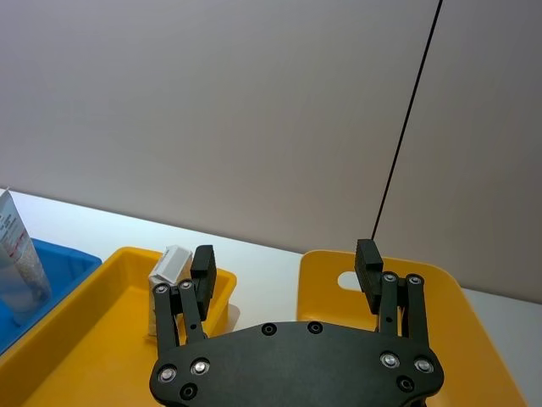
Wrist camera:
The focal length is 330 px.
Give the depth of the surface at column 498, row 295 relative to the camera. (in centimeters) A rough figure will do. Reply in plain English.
Measured from the camera, the surface at column 498, row 295 is 60 cm away.

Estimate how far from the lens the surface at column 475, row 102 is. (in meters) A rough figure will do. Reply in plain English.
The surface at column 475, row 102 lies at roughly 0.45 m from the camera.

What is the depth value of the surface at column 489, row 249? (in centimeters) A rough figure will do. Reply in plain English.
The surface at column 489, row 249 sits 56 cm from the camera.

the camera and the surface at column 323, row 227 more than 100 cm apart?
no

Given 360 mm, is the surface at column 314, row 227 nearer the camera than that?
no

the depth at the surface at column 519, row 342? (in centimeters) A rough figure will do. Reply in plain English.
The camera sees the surface at column 519, row 342 at a depth of 51 cm.

